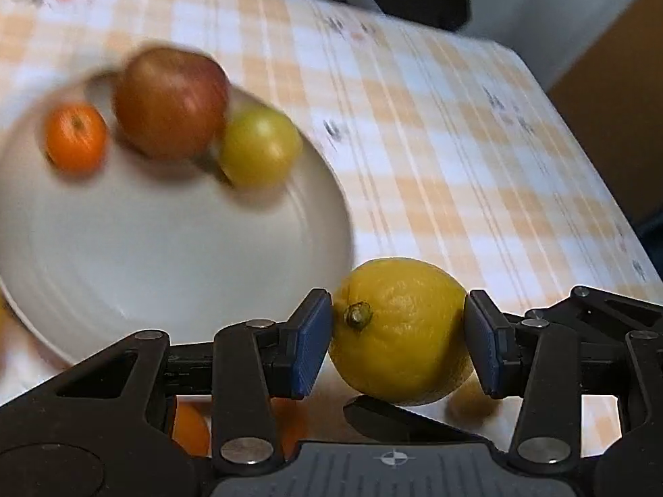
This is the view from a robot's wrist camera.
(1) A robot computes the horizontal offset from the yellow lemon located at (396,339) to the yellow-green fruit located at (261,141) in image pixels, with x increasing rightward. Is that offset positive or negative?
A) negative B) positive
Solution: A) negative
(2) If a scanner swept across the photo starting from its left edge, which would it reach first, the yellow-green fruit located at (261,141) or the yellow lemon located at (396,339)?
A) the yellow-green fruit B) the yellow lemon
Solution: A) the yellow-green fruit
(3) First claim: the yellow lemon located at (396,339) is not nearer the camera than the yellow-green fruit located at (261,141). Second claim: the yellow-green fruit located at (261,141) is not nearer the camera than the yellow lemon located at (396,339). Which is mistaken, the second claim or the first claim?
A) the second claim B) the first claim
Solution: B) the first claim
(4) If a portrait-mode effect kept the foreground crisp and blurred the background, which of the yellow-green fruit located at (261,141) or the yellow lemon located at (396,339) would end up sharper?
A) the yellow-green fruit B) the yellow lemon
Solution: B) the yellow lemon
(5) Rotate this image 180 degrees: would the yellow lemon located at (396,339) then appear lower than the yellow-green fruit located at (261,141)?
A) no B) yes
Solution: A) no
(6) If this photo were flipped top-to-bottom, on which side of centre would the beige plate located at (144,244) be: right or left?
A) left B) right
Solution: A) left
